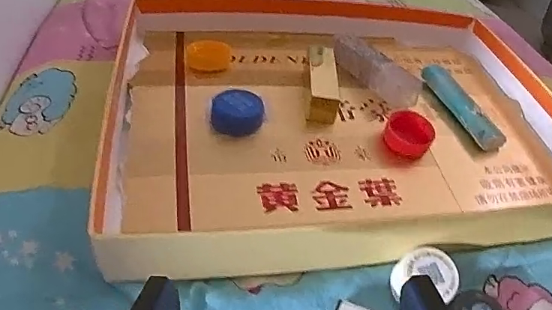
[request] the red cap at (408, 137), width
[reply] 3.0 centimetres
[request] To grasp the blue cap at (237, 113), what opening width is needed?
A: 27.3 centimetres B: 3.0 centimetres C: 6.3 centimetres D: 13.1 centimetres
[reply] B
